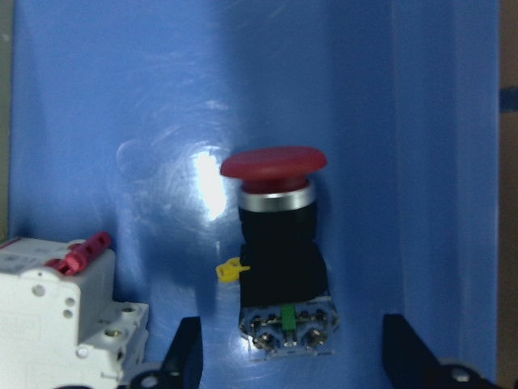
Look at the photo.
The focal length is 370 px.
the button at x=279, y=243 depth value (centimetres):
13.3
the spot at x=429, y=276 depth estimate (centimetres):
16.3
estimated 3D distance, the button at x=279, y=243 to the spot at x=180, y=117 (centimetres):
6.2
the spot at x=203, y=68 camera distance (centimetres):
14.4
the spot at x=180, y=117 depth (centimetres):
14.7
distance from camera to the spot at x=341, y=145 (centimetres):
15.1
